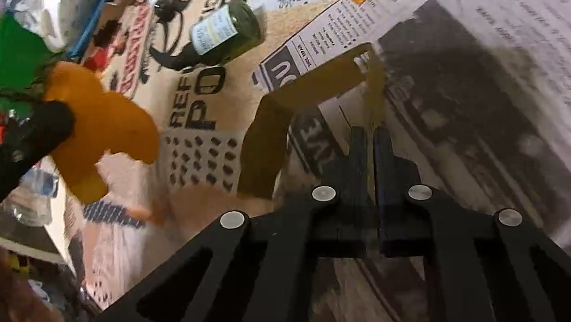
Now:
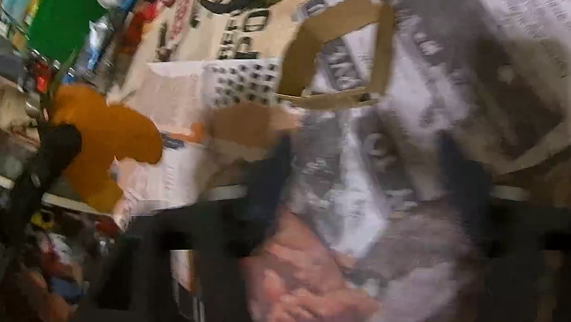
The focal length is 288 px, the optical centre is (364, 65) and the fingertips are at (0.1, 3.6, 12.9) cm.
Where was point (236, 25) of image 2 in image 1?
[189, 85]
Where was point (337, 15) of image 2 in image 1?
[309, 81]
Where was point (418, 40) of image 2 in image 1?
[417, 109]
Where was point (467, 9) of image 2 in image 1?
[476, 64]
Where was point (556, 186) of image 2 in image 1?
out of view
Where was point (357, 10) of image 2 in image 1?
[338, 76]
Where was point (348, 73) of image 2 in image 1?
[330, 153]
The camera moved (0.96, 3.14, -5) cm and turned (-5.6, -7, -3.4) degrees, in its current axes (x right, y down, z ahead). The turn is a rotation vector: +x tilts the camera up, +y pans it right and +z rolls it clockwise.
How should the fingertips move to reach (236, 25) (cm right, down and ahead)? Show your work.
Match in image 1: (189, 85)
Lens distortion: too large to triangulate
Depth: about 30.7 cm
Right of the camera: about -14.7 cm
Down from the camera: about -4.5 cm
From the fingertips = (right, down, depth) - fingertips = (-14.7, -4.5, 30.7) - (0.1, 3.6, 12.9) = (-14.8, -8.1, 17.8) cm
Between the fingers? no
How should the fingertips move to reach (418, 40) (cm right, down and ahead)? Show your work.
Match in image 1: (417, 109)
Lens distortion: small
With the camera's turn undone = (417, 109) rotated by (5.6, 7, 3.4) degrees = (452, 86)
Disparity in y = 86 - 40 = 46 px
Pixels from centre = 86 - 65 = 21 px
Depth = (focal length * move down - pixels from centre * move ahead) / disparity = (288 * 3.14 - 21 * (-5)) / 46 = (904.32 - (-105)) / 46 = 1009.32 / 46 = 21.9 cm
Right of the camera = (x - centre x) * depth / focal length = (418 - 364) * 21.9 / 288 = 4.1 cm
Down from the camera = (y - centre y) * depth / focal length = (40 - 65) * 21.9 / 288 = -1.9 cm
From the fingertips = (right, down, depth) - fingertips = (4.1, -1.9, 21.9) - (0.1, 3.6, 12.9) = (4.0, -5.5, 9.0) cm
Between the fingers? no
